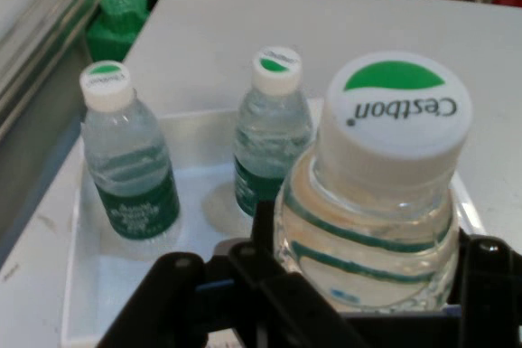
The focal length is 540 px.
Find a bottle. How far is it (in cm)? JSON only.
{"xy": [125, 146], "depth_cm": 36.9}
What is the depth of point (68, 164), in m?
0.54
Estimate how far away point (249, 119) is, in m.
0.38
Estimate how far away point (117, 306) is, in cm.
44.1
